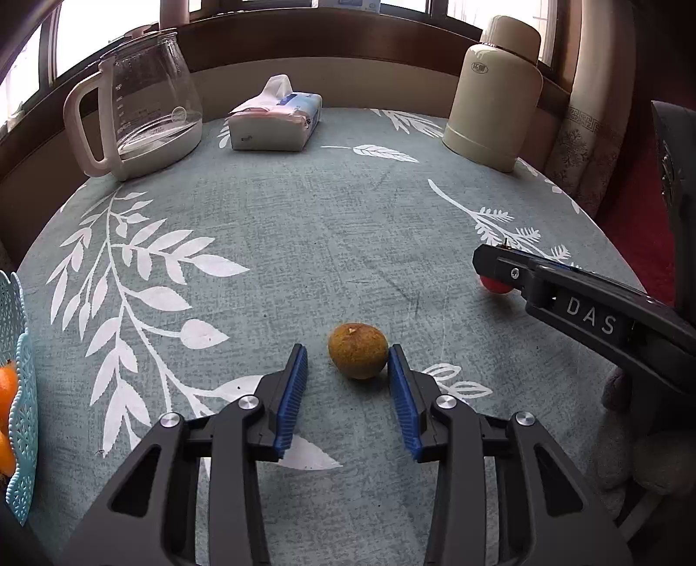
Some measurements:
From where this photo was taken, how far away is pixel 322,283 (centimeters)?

15.9 cm

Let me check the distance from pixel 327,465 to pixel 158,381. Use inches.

3.7 in

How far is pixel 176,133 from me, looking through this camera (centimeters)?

25.0 cm

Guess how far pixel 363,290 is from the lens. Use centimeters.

15.9 cm

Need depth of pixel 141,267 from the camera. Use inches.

6.0 in

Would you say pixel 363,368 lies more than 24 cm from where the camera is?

No

